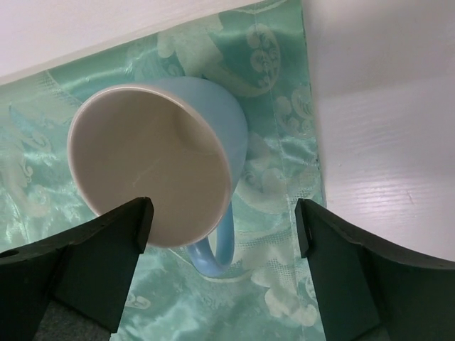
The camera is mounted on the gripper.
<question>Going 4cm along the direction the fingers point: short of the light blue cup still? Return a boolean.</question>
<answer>true</answer>
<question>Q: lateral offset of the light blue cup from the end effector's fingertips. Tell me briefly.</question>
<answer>Around 4.4cm left.</answer>
